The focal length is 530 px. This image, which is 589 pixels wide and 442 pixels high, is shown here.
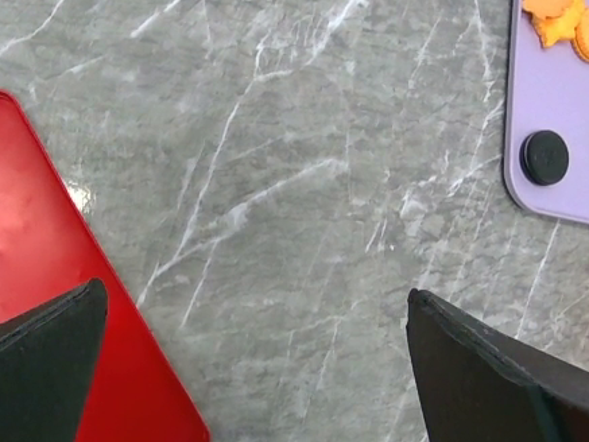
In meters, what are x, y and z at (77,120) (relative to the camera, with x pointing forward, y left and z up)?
(0.312, 0.130, 0.060)

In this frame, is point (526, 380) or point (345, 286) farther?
point (345, 286)

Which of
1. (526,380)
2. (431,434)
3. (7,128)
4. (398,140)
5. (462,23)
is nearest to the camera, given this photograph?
(526,380)

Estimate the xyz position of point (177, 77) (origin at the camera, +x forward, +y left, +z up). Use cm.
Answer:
(33.9, 7.5, 9.2)

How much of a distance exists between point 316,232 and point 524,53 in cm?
25.5

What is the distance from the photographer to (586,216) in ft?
1.559

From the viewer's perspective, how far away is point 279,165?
0.362 meters

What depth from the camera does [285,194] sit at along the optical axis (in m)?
0.362

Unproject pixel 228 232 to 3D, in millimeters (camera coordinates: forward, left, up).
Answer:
(343, 43, -8)

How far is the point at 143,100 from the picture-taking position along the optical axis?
0.329 metres

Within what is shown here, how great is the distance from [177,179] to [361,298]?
6.08 inches

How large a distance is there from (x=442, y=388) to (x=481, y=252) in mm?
331

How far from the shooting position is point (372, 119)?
15.60 inches

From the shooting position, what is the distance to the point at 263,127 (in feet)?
1.182

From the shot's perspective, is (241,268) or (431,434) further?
(241,268)

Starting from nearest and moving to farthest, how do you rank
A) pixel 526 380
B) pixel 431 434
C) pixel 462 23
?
pixel 526 380 < pixel 431 434 < pixel 462 23

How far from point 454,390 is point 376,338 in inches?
10.93

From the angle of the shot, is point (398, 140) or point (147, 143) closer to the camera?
point (147, 143)

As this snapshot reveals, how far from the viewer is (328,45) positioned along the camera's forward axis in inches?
15.20

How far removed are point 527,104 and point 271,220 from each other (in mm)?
256

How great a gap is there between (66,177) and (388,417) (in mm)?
273

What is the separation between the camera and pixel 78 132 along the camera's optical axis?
0.311 meters

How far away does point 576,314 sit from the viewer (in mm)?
464
